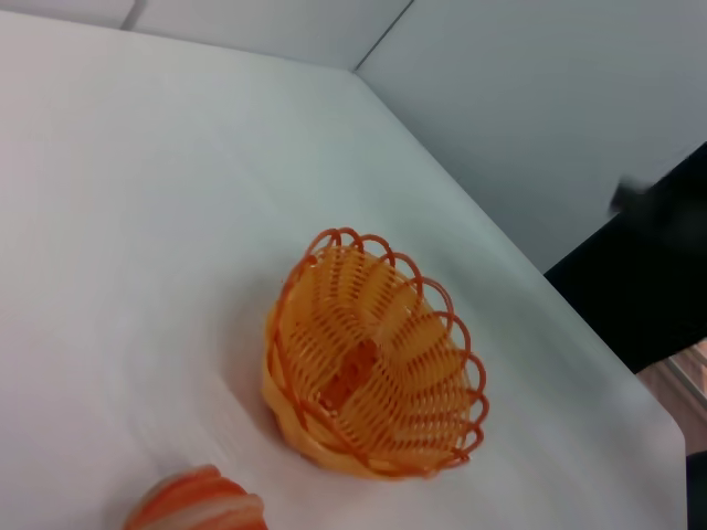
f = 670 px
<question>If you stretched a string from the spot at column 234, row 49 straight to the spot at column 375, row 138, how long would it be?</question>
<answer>18.1 cm</answer>
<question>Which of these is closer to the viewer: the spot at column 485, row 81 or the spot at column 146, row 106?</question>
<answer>the spot at column 146, row 106</answer>
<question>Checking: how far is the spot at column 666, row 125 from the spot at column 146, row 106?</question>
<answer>57.3 cm</answer>
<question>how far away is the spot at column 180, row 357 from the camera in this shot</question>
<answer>31.7 cm</answer>
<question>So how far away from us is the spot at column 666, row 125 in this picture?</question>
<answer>75.1 cm</answer>
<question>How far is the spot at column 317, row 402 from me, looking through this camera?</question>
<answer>35.6 cm</answer>
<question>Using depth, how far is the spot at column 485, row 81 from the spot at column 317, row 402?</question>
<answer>57.7 cm</answer>
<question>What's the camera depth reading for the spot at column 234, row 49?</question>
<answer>63.6 cm</answer>
